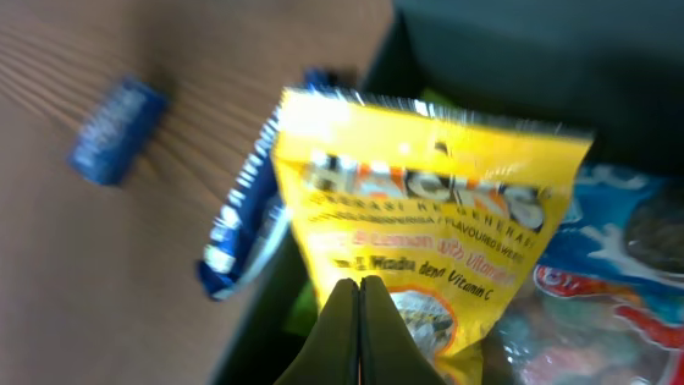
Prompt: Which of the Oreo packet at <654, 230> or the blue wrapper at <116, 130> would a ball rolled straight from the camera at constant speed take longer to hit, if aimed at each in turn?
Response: The blue wrapper

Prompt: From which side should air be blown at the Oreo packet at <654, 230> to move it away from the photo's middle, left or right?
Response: Left

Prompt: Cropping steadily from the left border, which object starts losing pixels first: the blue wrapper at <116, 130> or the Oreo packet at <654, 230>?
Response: The blue wrapper

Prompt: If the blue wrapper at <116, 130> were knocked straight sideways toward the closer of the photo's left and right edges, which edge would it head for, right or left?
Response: Left

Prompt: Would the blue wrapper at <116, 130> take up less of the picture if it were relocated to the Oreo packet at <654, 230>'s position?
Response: No

